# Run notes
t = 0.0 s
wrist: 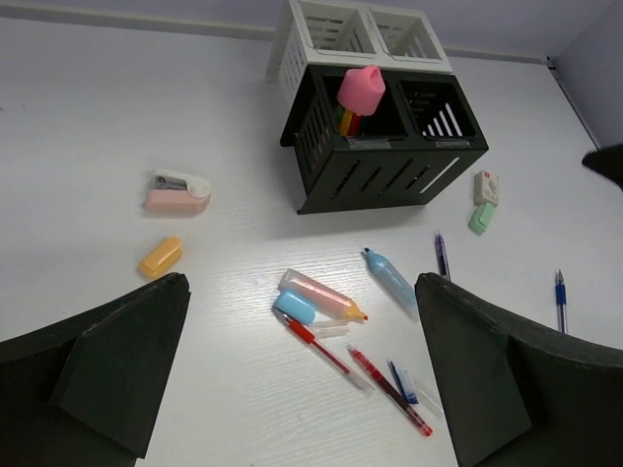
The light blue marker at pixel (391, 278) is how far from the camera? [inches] Close to 17.9 inches.
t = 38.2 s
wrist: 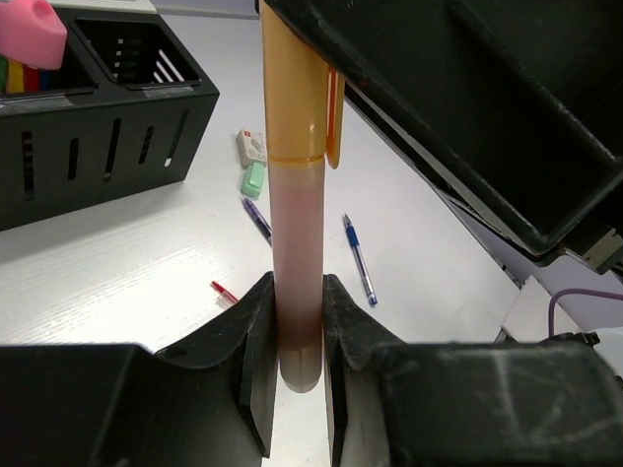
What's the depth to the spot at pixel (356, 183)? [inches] Close to 24.0 inches.
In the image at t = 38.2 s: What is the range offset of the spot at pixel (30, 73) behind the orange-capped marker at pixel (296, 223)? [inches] It's 7.0 inches farther away.
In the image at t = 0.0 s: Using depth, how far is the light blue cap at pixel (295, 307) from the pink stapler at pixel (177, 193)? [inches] Around 6.7 inches.
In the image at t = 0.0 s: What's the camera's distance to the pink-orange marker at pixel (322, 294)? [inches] 16.4 inches.
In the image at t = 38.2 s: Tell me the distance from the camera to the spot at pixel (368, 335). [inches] Somewhere near 3.3 inches.
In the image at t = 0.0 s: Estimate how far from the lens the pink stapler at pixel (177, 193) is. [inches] About 15.9 inches from the camera.
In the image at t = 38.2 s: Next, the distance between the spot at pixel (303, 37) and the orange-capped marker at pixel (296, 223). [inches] I'd say 1.7 inches.
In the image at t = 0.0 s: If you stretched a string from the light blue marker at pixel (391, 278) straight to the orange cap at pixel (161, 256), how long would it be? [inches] It's about 10.1 inches.
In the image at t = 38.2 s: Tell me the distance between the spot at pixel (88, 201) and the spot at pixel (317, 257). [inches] Roughly 13.0 inches.
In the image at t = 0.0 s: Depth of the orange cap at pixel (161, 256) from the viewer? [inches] Its depth is about 14.9 inches.
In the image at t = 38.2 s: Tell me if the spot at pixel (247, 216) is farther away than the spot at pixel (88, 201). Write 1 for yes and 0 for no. 1
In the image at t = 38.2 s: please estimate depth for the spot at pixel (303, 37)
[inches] 2.9 inches or so.
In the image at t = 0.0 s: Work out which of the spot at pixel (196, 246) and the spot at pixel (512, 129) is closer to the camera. That would be the spot at pixel (196, 246).
